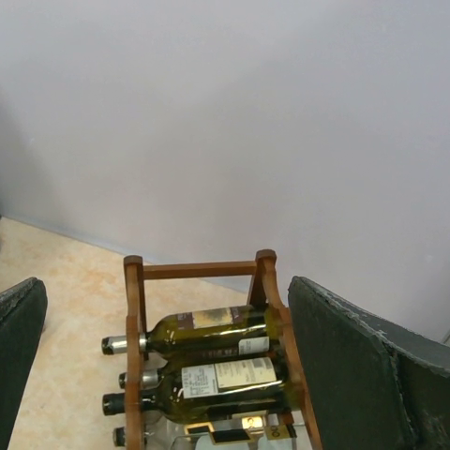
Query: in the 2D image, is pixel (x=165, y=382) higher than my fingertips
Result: No.
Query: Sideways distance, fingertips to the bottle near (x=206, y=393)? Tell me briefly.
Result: Roughly 4.2 centimetres right for the bottle near (x=206, y=393).
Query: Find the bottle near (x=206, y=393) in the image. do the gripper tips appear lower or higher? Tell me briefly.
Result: The gripper tips are higher in the image.
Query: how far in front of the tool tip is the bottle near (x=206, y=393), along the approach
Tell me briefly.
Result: 9.7 centimetres ahead.
